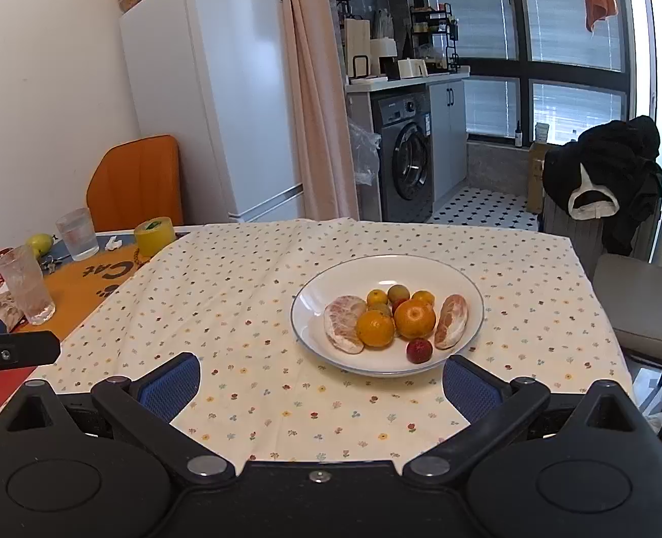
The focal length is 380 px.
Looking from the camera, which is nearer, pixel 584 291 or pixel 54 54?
pixel 584 291

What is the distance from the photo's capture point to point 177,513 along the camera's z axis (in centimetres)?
4.4

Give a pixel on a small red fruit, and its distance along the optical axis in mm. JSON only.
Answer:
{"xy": [419, 350], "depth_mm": 359}

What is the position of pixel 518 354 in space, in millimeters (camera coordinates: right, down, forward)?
(198, 90, 357)

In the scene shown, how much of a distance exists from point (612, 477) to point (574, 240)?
4.397ft

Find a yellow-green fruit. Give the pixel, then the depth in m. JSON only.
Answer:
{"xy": [40, 244], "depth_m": 0.750}

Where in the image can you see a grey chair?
(655, 306)

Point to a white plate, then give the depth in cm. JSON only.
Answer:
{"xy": [309, 301], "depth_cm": 43.9}

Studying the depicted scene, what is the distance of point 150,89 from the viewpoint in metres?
1.172

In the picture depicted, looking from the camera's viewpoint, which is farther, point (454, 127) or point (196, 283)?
point (454, 127)

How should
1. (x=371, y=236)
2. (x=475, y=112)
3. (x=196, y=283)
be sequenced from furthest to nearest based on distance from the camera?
(x=475, y=112)
(x=371, y=236)
(x=196, y=283)

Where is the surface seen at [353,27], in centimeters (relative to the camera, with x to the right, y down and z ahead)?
(11.6, -114.9, 154.1)

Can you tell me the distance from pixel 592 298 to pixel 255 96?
112.2 cm

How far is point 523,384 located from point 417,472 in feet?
0.151

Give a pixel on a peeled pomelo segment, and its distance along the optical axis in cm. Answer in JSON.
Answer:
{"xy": [343, 322], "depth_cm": 41.0}

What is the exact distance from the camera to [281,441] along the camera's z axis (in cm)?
30.7

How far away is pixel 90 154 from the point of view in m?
1.209

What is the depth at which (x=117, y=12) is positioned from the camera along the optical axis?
1.085m

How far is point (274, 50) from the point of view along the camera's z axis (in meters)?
1.155

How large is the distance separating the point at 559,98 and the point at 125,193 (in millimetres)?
2744

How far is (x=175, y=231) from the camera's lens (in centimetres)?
75.8

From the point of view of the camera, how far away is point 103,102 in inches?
46.66

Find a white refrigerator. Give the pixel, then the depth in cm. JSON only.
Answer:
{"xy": [217, 98], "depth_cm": 103.4}
